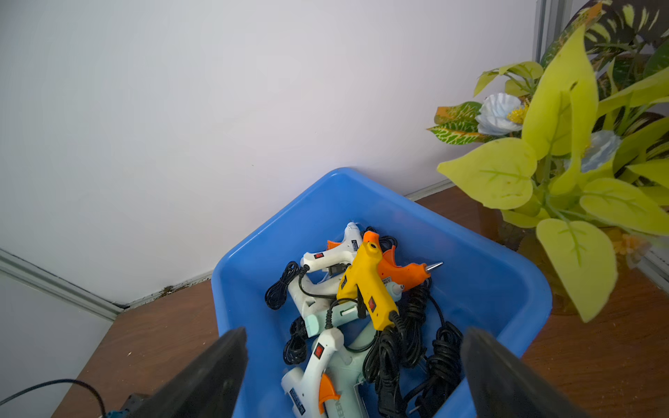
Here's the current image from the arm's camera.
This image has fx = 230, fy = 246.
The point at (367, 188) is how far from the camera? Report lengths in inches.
Maybe 15.5 in.
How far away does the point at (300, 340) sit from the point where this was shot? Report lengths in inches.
Roughly 12.6 in from the viewpoint.
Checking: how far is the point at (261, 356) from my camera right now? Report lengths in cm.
Approximately 32.2 cm.
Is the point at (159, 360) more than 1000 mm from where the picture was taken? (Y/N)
N
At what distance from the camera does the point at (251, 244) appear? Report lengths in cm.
Around 43.5 cm.
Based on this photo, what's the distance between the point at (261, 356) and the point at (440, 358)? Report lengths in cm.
Roughly 23.4 cm.
